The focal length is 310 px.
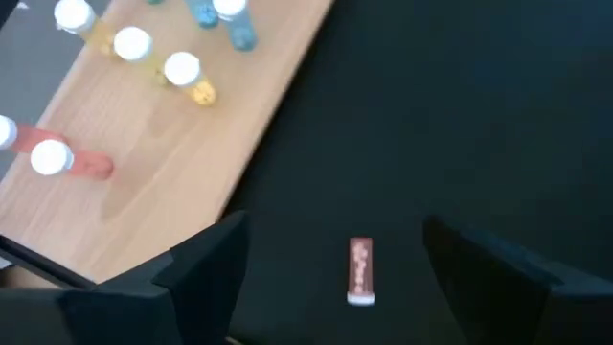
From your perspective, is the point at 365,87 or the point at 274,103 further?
the point at 365,87

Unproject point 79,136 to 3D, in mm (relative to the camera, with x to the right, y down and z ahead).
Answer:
(-215, -37, 288)

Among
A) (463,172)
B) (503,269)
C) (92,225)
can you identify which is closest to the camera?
(503,269)

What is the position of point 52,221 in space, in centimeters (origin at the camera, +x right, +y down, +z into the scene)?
(-23.3, 4.2, 27.8)

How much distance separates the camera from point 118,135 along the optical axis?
0.947 feet

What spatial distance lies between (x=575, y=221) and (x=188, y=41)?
448 mm

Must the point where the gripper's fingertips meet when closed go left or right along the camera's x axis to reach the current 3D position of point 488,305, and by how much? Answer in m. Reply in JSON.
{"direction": "right", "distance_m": 0.033}

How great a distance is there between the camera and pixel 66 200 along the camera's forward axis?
280 mm

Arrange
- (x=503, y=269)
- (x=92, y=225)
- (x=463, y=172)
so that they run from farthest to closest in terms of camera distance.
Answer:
(x=463, y=172) → (x=92, y=225) → (x=503, y=269)

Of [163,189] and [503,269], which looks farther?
[163,189]

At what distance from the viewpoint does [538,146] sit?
13.53 inches

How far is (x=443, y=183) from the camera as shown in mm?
337

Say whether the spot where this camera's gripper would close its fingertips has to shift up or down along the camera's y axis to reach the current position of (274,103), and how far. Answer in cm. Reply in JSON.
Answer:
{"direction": "up", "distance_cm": 8.8}

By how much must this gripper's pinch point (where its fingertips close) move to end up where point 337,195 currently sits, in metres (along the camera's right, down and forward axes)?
(0.021, 0.003, 0.224)

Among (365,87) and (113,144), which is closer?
(113,144)

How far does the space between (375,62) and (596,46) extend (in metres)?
0.259

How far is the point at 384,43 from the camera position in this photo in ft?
1.162

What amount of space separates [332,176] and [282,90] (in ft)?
0.343

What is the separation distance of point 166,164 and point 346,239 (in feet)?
0.633

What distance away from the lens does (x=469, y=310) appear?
82mm

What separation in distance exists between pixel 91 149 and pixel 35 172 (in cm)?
5.3

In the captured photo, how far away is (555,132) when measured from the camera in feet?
1.134

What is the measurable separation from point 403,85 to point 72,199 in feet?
1.157

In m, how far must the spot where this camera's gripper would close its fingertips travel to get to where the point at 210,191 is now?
0.202

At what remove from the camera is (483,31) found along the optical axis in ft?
1.174

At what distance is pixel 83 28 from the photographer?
0.807ft

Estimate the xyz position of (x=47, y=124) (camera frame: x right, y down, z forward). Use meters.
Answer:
(-0.246, -0.049, 0.288)
